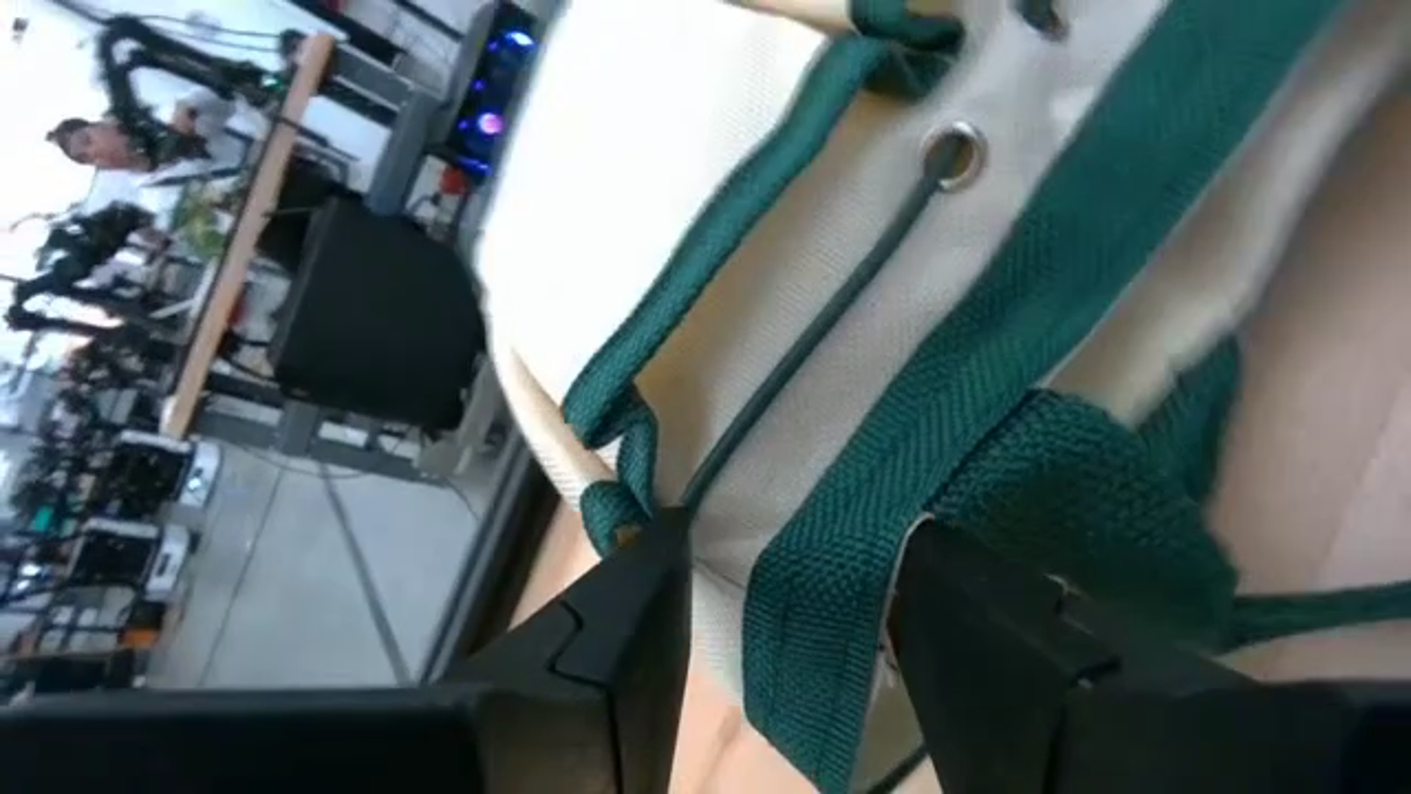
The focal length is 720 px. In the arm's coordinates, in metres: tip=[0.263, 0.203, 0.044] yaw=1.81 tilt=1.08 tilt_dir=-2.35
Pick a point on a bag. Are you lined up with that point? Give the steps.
Bag: at (885, 239)
Where the gripper would land if it went straight down: (777, 528)
Offset right in the image ≈ 0.023 m
Offset up in the image ≈ 0.046 m
Image right, in the arm's axes = (cos(yaw), sin(yaw)) = (cos(1.81), sin(1.81)) = (-0.237, 0.972)
Image up, in the arm's axes = (-sin(yaw), cos(yaw)) = (-0.972, -0.237)
Move = offset right × image right + offset up × image up = 0.023 × (-0.237, 0.972) + 0.046 × (-0.972, -0.237) = (-0.050, 0.011) m
New position = tip + move = (0.263, 0.203) + (-0.050, 0.011) = (0.213, 0.214) m
Length of the move = √((-0.050)² + 0.011²) = 0.051 m
Lined up (within 0.02 m)? 0.051 ≥ 0.02, so no
